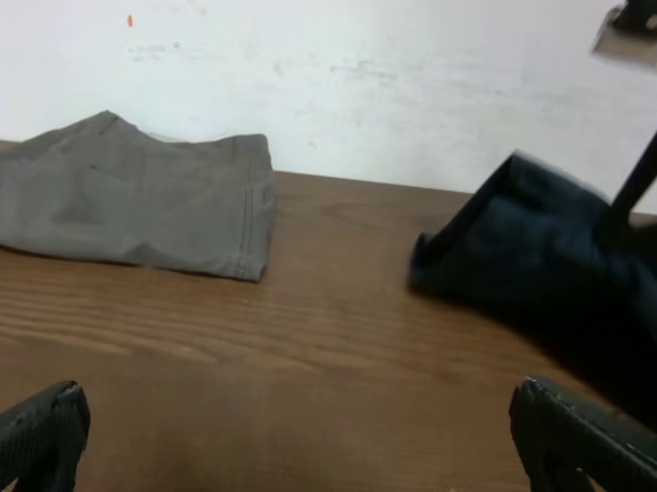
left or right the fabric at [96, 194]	left
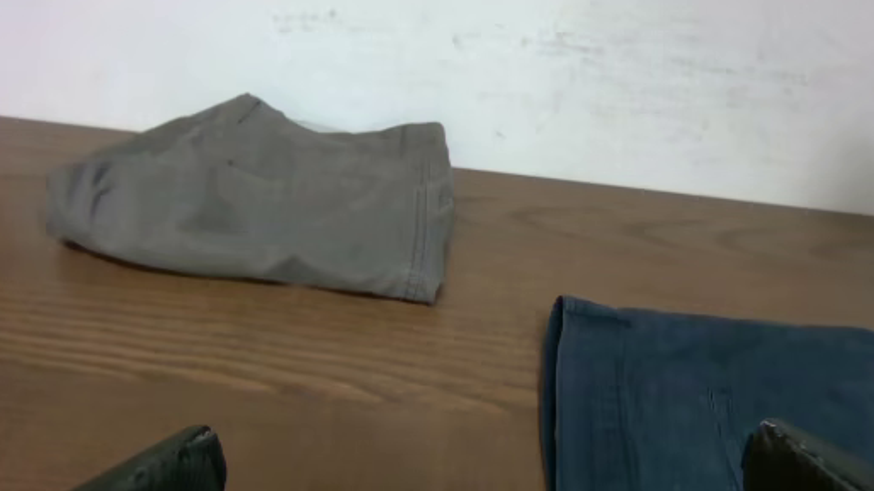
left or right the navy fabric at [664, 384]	right
